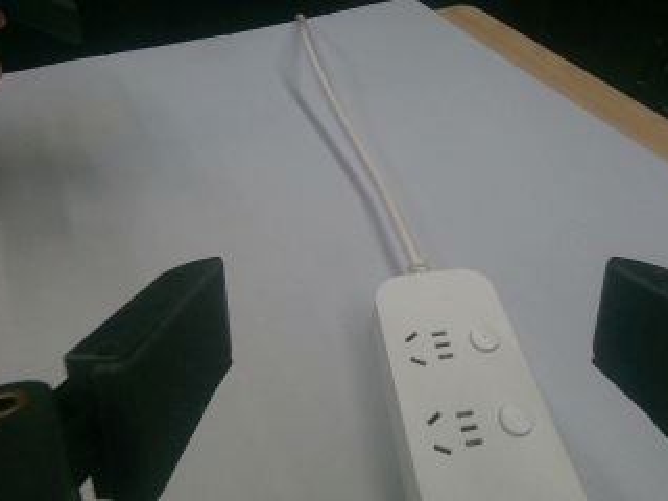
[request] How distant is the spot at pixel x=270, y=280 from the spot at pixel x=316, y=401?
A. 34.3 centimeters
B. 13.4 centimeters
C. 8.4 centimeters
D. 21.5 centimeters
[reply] C.
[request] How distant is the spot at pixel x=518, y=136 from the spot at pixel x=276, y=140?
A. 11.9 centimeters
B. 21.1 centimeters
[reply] B.
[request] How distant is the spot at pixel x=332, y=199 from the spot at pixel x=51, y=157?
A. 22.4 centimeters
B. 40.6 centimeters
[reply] A.
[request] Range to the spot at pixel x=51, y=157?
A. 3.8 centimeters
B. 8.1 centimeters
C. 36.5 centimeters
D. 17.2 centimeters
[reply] C.
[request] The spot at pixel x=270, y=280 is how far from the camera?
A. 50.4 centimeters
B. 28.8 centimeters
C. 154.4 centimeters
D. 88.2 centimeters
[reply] B.
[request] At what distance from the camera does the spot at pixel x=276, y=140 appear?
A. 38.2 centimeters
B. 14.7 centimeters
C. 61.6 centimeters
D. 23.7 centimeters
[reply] A.
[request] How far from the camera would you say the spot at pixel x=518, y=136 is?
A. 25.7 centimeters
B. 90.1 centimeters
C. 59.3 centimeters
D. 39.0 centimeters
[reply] D.
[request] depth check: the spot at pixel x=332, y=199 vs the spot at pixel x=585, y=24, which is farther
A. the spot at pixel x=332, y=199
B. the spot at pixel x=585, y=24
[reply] B.
